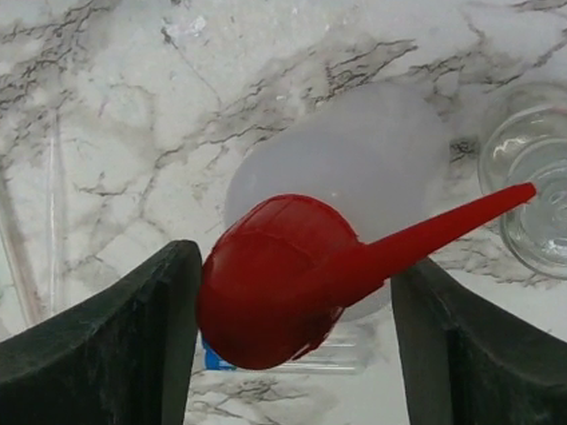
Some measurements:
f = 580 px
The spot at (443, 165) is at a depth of 24.5cm.
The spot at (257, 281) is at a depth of 13.2cm.
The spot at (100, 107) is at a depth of 28.5cm.
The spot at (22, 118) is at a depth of 30.1cm.
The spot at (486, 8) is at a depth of 21.8cm.
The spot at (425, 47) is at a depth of 23.0cm.
